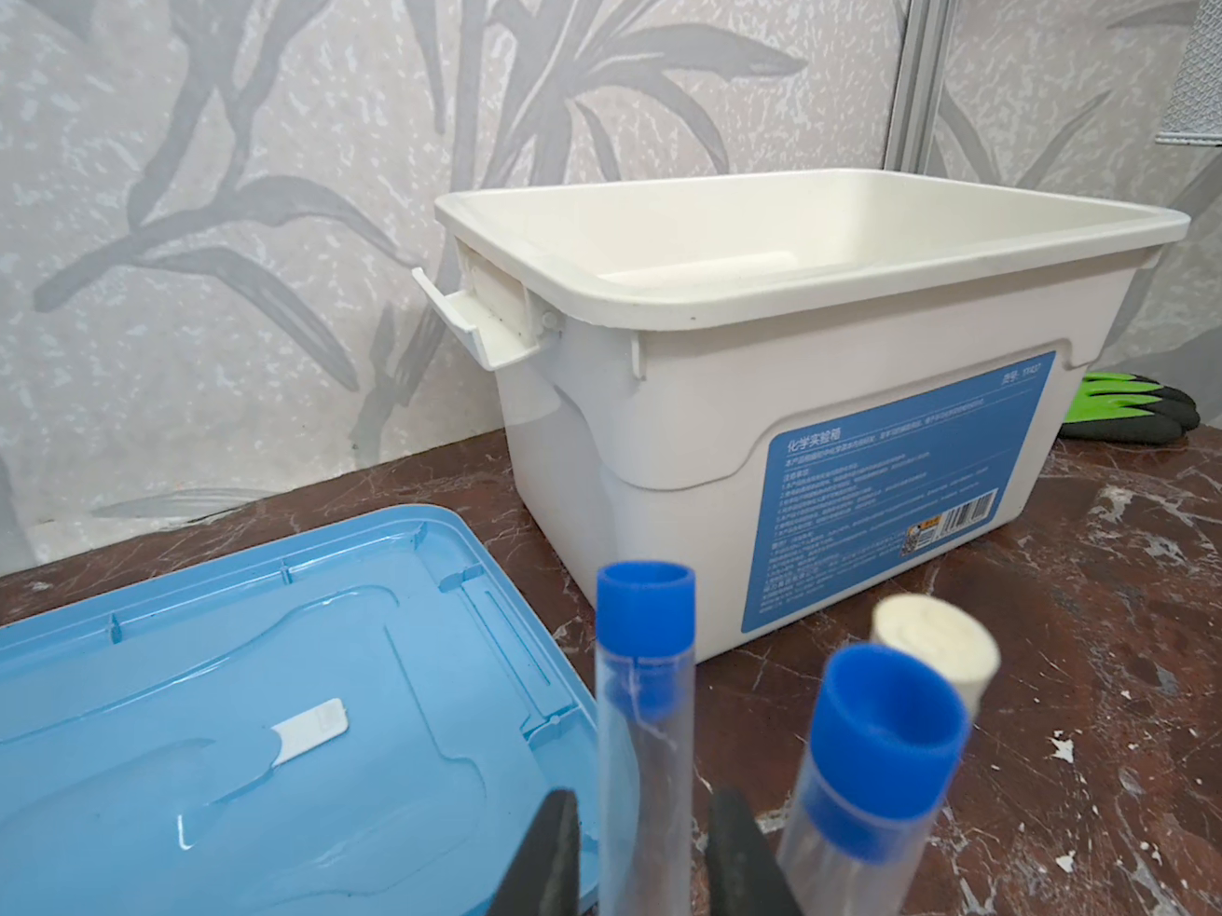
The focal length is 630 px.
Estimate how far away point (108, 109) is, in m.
0.336
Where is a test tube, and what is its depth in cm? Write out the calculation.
Location: (644, 592)
Edges: (599, 794), (691, 794)
Apparent span = 691 − 599 = 92 px
True span ≈ 1.4 cm
Distance from the camera = focal length × true span / apparent span = 630 × 1.4 / 92 = 9.6 cm
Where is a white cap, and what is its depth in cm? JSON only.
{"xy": [924, 615], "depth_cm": 8.3}
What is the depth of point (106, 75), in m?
0.332
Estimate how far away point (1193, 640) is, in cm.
31.3
